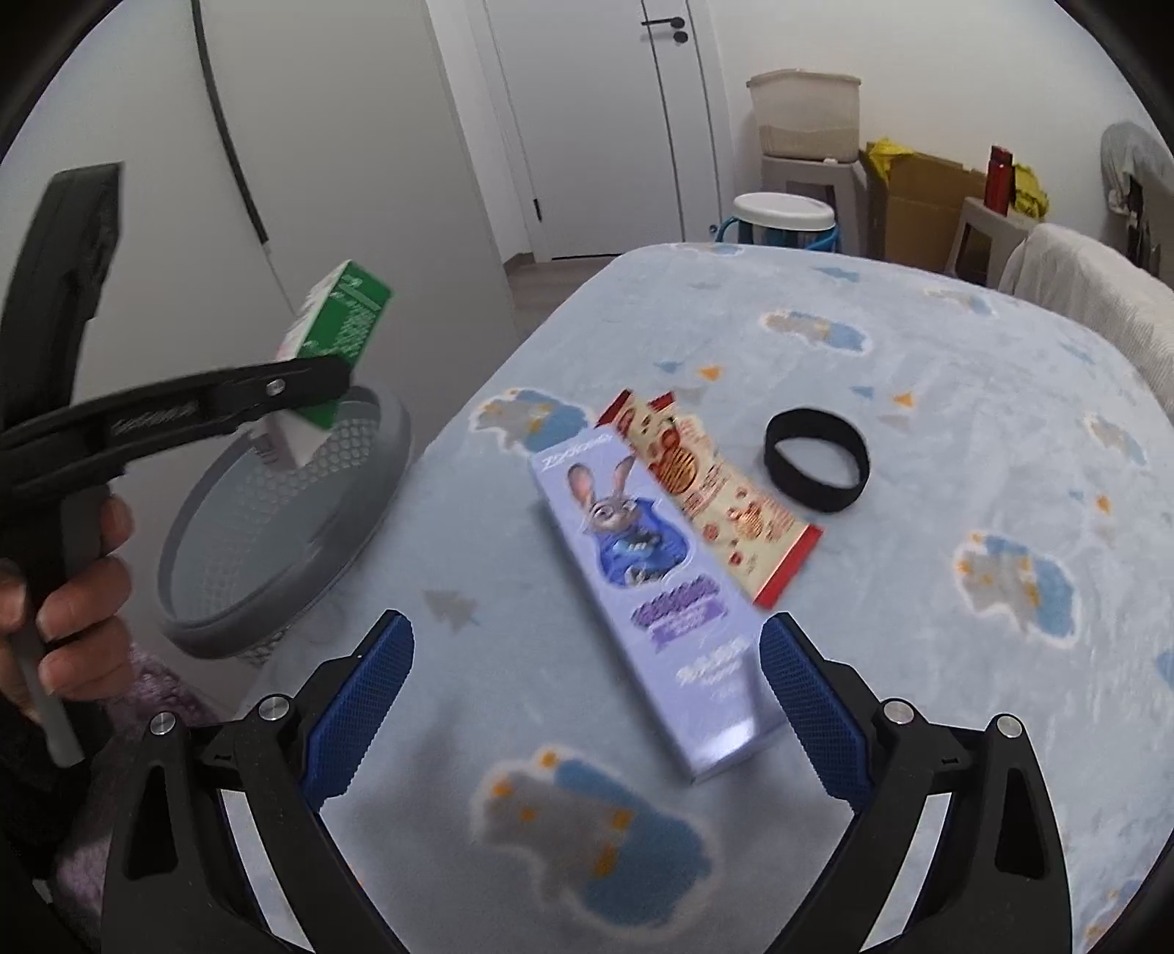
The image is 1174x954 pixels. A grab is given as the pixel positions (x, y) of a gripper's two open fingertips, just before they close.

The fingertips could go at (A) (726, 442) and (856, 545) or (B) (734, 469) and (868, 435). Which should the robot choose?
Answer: B

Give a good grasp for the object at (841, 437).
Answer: [[743, 445], [885, 483]]

